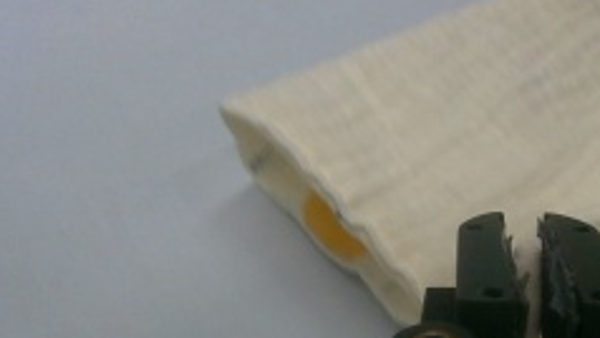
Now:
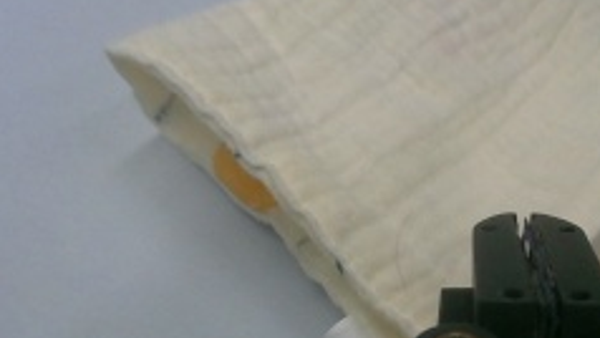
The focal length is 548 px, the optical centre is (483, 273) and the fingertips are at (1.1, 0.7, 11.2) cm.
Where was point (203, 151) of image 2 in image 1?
[294, 200]
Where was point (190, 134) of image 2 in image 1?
[283, 184]
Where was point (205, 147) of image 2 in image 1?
[296, 196]
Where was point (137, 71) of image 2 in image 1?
[247, 124]
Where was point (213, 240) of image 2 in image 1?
[298, 286]
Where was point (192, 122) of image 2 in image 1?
[287, 173]
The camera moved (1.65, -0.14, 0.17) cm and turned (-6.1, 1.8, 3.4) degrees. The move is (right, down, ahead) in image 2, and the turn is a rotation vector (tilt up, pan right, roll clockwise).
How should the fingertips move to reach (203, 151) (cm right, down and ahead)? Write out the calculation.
Same point in image 1: (294, 200)
Lens distortion: small
With the camera's turn undone = (294, 200) rotated by (6.1, -1.8, -3.4) degrees = (265, 151)
Disparity in x = 265 - 203 = 62 px
Pixels from centre = 265 - 483 = -218 px
Depth = (focal length * move right - pixels from centre * move ahead) / disparity = (548 * 1.65 - (-218) * 0.17) / 62 = (904.2 - (-37.06)) / 62 = 941.26 / 62 = 15.2 cm
Right of the camera = (x - centre x) * depth / focal length = (203 - 483) * 15.2 / 548 = -7.8 cm
Down from the camera = (y - centre y) * depth / focal length = (151 - 273) * 15.2 / 548 = -3.4 cm
Offset = (right, down, depth) - fingertips = (-7.8, -3.4, 15.2) - (1.1, 0.7, 11.2) = (-8.9, -4.1, 4.0) cm
Would closing now pinch that exact spot? no
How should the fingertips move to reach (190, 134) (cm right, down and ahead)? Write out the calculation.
Same point in image 1: (283, 184)
Lens distortion: small
With the camera's turn undone = (283, 184) rotated by (6.1, -1.8, -3.4) degrees = (252, 134)
Disparity in x = 252 - 190 = 62 px
Pixels from centre = 252 - 483 = -231 px
Depth = (focal length * move right - pixels from centre * move ahead) / disparity = (548 * 1.65 - (-231) * 0.17) / 62 = (904.2 - (-39.27)) / 62 = 943.47 / 62 = 15.2 cm
Right of the camera = (x - centre x) * depth / focal length = (190 - 483) * 15.2 / 548 = -8.1 cm
Down from the camera = (y - centre y) * depth / focal length = (134 - 273) * 15.2 / 548 = -3.9 cm
Offset = (right, down, depth) - fingertips = (-8.1, -3.9, 15.2) - (1.1, 0.7, 11.2) = (-9.2, -4.6, 4.0) cm
Would closing now pinch that exact spot? no
